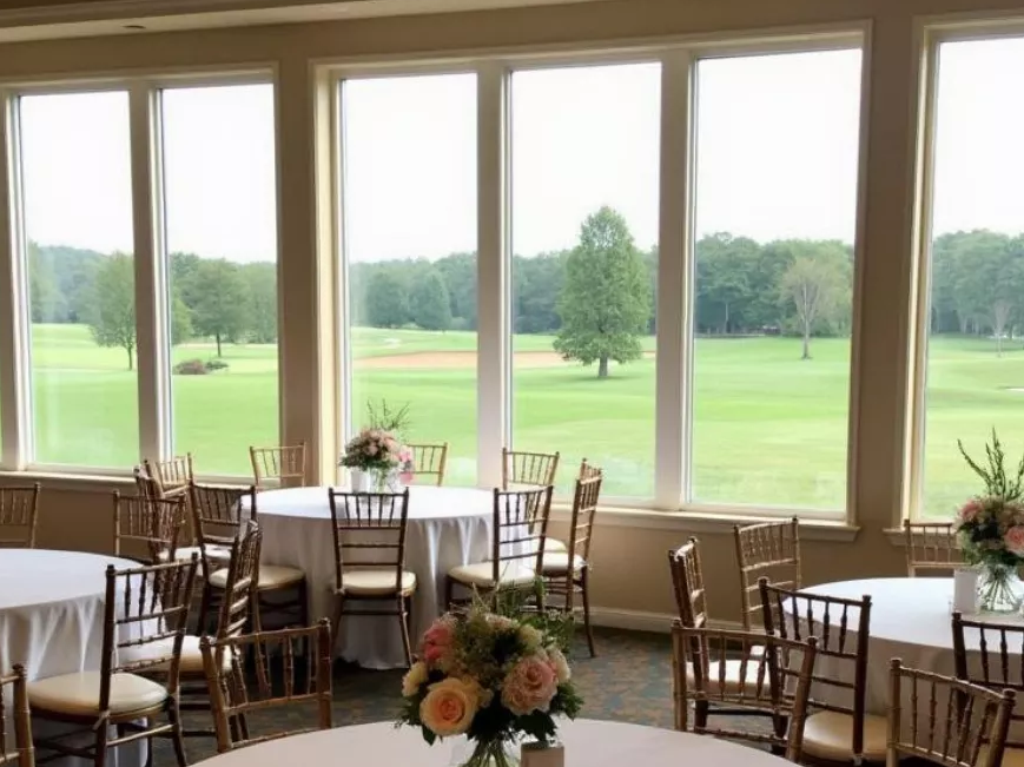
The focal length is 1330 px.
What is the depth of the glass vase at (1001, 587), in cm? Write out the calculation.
Edges: (1001, 565), (1001, 614)
Physical span ≈ 17.7 cm
Span in pixels = 614 - 565 = 49 px
Depth = focal length * physical span / span in pixels = 1330 * 17.7 / 49 = 480.4 cm
